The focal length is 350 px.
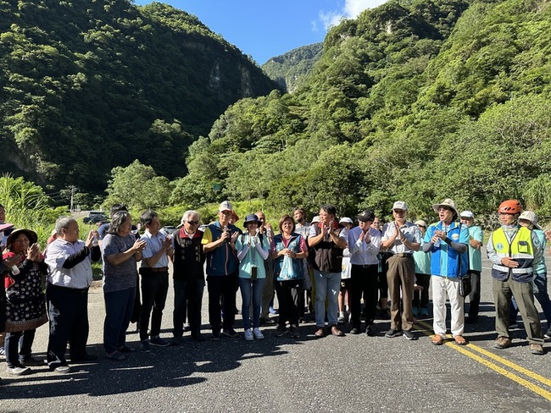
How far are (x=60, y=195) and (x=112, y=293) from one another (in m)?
71.4

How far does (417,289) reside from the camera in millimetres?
6254

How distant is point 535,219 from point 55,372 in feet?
21.0

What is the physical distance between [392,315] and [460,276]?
1.09 meters

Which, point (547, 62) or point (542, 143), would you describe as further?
point (547, 62)

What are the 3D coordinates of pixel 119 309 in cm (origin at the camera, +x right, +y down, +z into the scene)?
(-200, 132, 448)

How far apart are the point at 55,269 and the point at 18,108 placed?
3201 inches

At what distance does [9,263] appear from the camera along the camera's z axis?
3.75 metres

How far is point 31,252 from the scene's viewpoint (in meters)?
4.13

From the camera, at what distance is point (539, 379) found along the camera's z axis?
3.57m

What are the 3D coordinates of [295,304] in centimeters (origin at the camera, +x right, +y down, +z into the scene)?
(30, 149, 531)

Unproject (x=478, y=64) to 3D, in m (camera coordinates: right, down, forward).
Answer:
(31.19, -21.82, 53.78)

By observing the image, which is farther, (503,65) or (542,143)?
(503,65)

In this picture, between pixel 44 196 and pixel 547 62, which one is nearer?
pixel 44 196

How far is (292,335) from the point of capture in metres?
5.20

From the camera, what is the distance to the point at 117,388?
3.59m

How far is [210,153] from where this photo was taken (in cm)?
7400

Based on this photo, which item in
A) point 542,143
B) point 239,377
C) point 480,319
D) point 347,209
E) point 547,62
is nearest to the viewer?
point 239,377

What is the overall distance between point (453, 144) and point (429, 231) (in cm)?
2906

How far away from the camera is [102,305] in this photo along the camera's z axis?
7848 mm

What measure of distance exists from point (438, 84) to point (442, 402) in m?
66.0

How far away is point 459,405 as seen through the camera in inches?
122

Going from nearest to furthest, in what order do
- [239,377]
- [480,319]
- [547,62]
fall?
1. [239,377]
2. [480,319]
3. [547,62]
